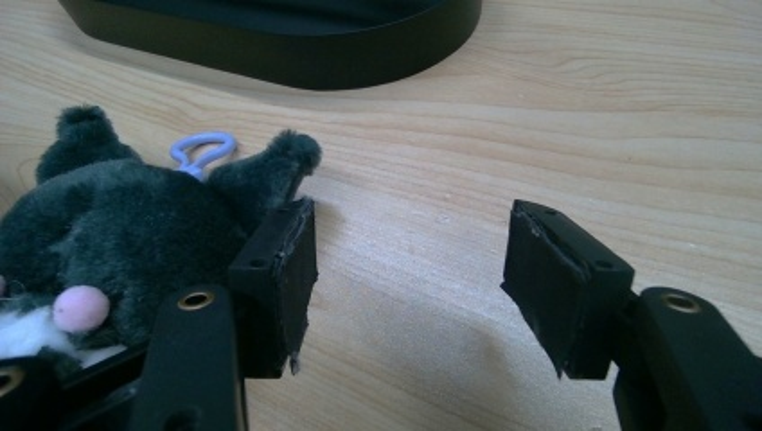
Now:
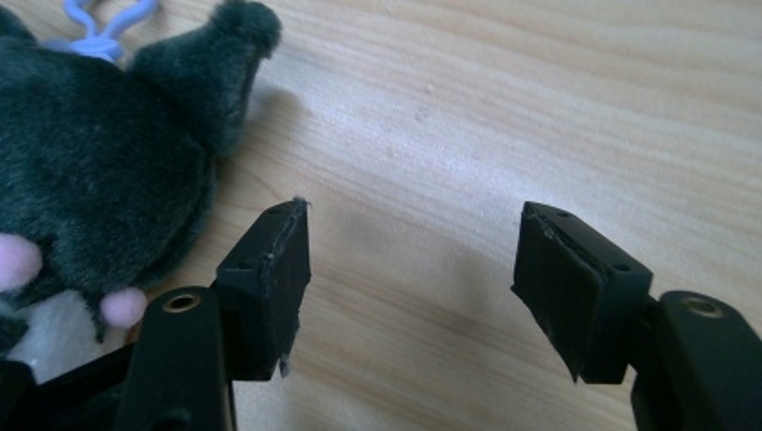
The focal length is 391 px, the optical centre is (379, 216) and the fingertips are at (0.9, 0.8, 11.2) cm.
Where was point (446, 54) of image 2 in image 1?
[461, 170]
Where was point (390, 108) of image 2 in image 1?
[412, 213]
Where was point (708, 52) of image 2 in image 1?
[712, 156]
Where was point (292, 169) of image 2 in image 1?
[325, 266]
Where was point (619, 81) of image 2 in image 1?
[626, 183]
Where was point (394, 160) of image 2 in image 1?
[415, 256]
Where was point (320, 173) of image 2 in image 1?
[349, 268]
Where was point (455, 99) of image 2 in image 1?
[470, 204]
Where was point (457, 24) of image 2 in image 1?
[470, 147]
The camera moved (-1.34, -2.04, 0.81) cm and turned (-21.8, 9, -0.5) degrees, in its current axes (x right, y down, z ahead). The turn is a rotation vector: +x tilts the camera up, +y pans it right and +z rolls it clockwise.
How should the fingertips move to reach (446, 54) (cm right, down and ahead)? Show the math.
Match in image 1: (461, 170)
Lens distortion: small
Without the rotation = (461, 170) rotated by (21.8, -9, 0.5) degrees = (405, 7)
Parallax in y = 7 − 54 = -47 px
Pixels from centre = 7 − 216 = -209 px
Depth = (focal length × move down − pixels from centre × move ahead) / parallax = (391 × (-2.04) − (-209) × 0.81) / (-47) = (-797.64 − (-169.29)) / (-47) = -628.35 / (-47) = 13.4 cm
Right of the camera = (x − centre x) × depth / focal length = (446 − 379) × 13.4 / 391 = 2.3 cm
Down from the camera = (y − centre y) × depth / focal length = (54 − 216) × 13.4 / 391 = -5.6 cm
Offset = (right, down, depth) − fingertips = (2.3, -5.6, 13.4) − (0.9, 0.8, 11.2) = (1.4, -6.4, 2.2) cm
Would closing now pinch that exact spot? no
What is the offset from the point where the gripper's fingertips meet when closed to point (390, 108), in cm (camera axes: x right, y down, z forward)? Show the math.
Match in image 1: (412, 213)
Lens distortion: small
Without the rotation = (412, 213) rotated by (21.8, -9, 0.5) degrees = (351, 56)
Parallax in y = 56 − 108 = -52 px
Pixels from centre = 56 − 216 = -160 px
Depth = (focal length × move down − pixels from centre × move ahead) / parallax = (391 × (-2.04) − (-160) × 0.81) / (-52) = (-797.64 − (-129.6)) / (-52) = -668.04 / (-52) = 12.8 cm
Right of the camera = (x − centre x) × depth / focal length = (390 − 379) × 12.8 / 391 = 0.4 cm
Down from the camera = (y − centre y) × depth / focal length = (108 − 216) × 12.8 / 391 = -3.5 cm
Offset = (right, down, depth) − fingertips = (0.4, -3.5, 12.8) − (0.9, 0.8, 11.2) = (-0.5, -4.3, 1.6) cm
Would closing now pinch that exact spot? no
